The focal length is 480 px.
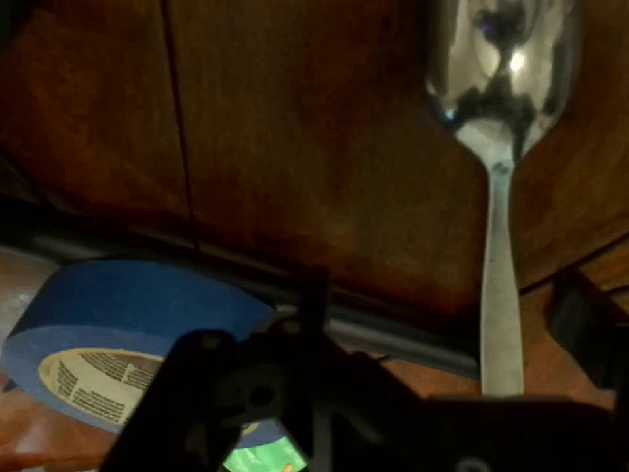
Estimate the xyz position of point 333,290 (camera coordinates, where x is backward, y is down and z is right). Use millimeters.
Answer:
(-197, 23, 8)

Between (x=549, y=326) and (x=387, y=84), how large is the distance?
0.323 ft

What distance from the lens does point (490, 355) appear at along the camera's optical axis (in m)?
0.18

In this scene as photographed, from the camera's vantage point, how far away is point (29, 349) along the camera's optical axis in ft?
0.56

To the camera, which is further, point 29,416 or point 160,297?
point 29,416

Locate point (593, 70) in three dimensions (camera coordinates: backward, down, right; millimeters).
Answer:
(-127, -45, 77)

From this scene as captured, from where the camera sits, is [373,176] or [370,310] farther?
[370,310]

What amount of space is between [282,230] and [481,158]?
8.2 centimetres

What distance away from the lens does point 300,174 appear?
0.17 m

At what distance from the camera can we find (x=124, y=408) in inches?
8.71

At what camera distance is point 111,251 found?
0.17 m

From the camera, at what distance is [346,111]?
0.15 meters

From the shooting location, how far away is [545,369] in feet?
0.72

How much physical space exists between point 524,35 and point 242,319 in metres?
0.12

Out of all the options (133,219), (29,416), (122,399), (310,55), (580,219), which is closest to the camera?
(310,55)

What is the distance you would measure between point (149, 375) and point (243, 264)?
0.09m

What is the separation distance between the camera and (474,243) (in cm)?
17.6

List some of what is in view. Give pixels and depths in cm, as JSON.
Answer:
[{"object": "spoon", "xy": [499, 262], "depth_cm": 15.7}, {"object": "blue tape roll", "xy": [137, 295], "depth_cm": 16.1}, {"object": "dark bar", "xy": [399, 334], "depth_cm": 19.5}]
